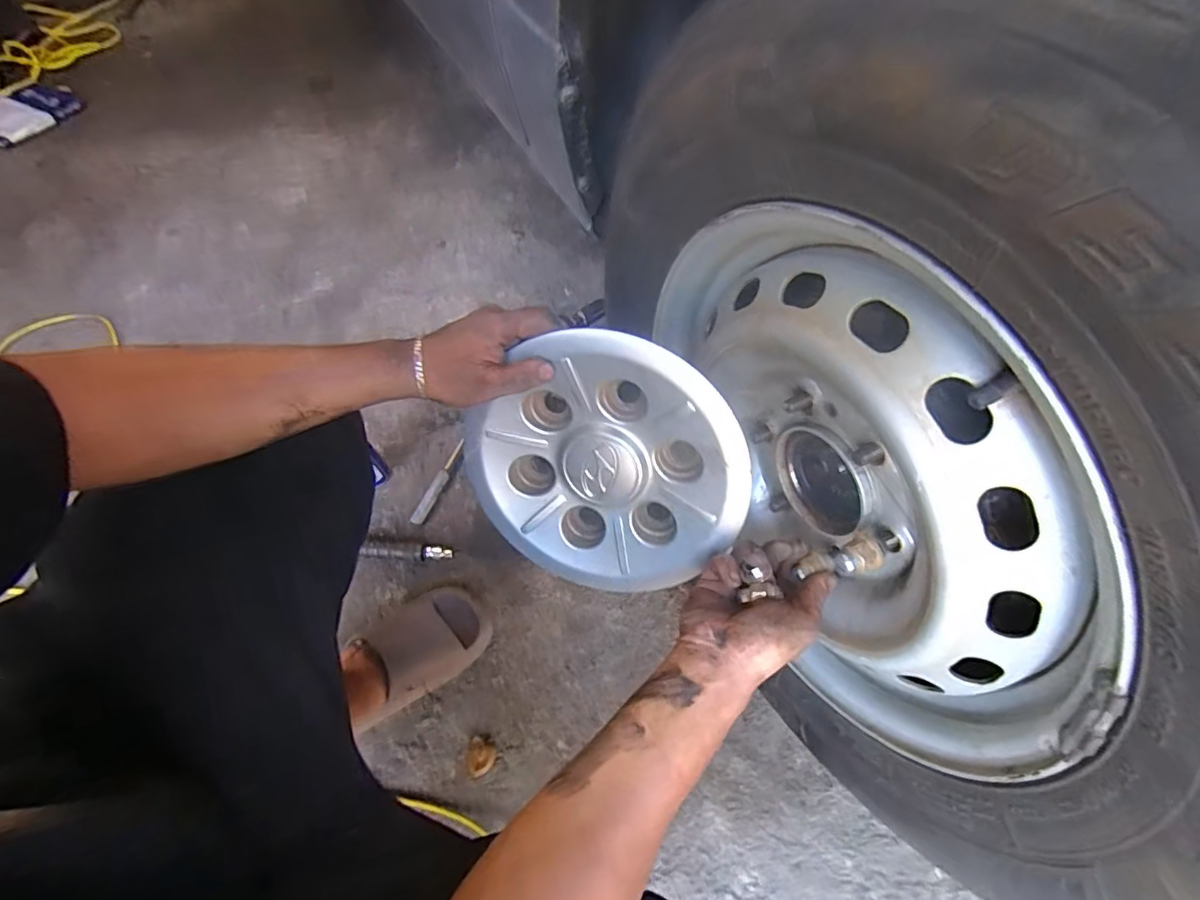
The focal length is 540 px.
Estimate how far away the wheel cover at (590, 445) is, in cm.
48.5
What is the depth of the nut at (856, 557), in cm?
38.4
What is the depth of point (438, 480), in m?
0.89
